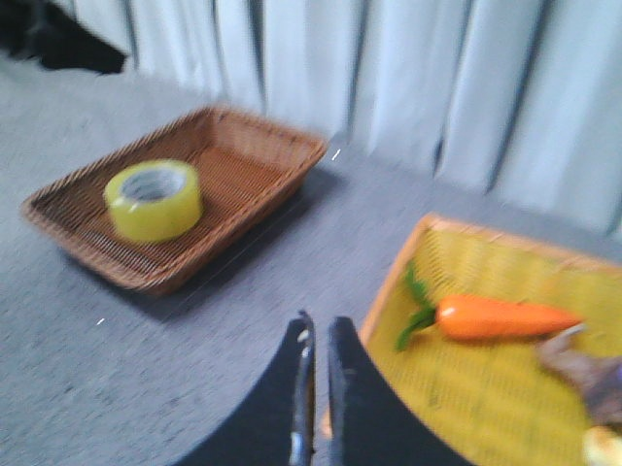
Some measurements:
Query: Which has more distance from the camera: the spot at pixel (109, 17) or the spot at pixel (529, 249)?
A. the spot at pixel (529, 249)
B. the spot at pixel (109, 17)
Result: B
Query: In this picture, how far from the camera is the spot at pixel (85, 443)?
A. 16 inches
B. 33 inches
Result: A
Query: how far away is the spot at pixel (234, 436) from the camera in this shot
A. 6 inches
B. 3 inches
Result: B
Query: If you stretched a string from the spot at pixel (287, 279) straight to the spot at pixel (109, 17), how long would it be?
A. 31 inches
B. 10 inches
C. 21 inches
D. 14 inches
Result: A
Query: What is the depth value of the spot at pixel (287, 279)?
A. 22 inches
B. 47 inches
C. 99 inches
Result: A
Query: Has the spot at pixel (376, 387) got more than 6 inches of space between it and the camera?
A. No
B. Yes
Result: A
